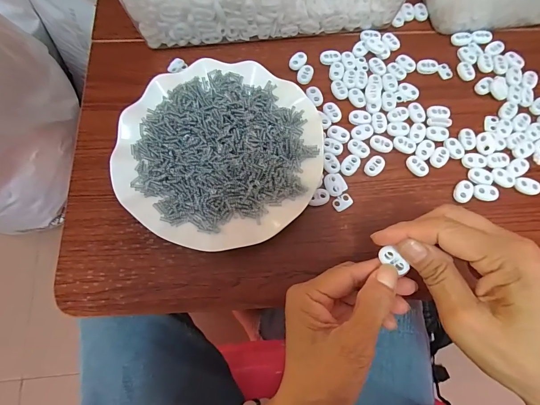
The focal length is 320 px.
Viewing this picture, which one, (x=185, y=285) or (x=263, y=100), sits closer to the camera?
(x=185, y=285)

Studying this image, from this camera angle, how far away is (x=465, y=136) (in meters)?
0.319

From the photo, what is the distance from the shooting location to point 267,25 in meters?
0.341

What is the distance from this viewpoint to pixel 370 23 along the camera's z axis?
356 millimetres

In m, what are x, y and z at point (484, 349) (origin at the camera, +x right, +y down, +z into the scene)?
(0.119, 0.082, 0.179)

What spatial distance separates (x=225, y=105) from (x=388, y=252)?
19.7 centimetres

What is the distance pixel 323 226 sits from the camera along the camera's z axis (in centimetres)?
29.6

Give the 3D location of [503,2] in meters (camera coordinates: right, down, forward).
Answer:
(0.254, -0.218, 0.349)

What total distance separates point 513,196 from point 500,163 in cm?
3.4

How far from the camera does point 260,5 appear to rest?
1.028 ft

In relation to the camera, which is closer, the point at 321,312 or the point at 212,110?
the point at 321,312

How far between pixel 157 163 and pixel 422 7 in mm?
343

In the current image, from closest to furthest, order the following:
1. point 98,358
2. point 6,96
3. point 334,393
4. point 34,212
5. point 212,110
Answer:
point 334,393, point 212,110, point 98,358, point 6,96, point 34,212

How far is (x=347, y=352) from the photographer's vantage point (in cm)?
19.9

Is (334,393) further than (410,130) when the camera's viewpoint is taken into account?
No

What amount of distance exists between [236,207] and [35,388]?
2.656 feet

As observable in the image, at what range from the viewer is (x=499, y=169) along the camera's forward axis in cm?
30.9

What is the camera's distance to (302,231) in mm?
293

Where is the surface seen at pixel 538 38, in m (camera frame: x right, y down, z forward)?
(0.298, -0.182, 0.357)

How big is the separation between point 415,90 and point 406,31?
0.082 metres

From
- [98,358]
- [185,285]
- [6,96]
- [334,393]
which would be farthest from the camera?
[6,96]

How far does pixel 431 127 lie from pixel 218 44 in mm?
246

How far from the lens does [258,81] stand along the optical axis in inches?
12.58
